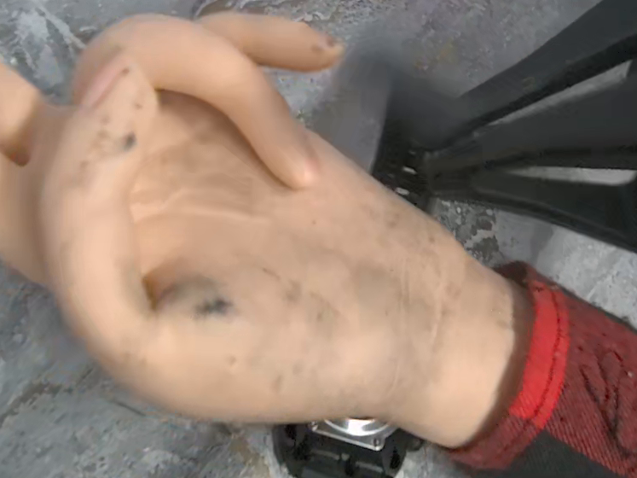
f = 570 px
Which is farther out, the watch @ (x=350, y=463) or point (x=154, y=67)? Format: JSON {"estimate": "watch @ (x=350, y=463)"}
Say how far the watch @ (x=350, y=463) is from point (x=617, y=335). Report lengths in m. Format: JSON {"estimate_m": 0.078}
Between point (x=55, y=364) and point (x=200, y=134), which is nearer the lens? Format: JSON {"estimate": "point (x=200, y=134)"}
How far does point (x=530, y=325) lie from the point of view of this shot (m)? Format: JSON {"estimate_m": 0.144}
